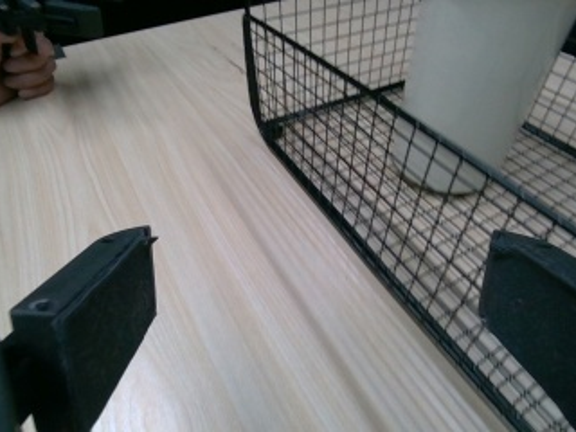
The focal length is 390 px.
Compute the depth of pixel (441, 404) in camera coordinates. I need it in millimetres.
183
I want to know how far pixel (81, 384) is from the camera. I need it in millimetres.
64
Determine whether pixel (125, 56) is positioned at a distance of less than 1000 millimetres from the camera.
yes
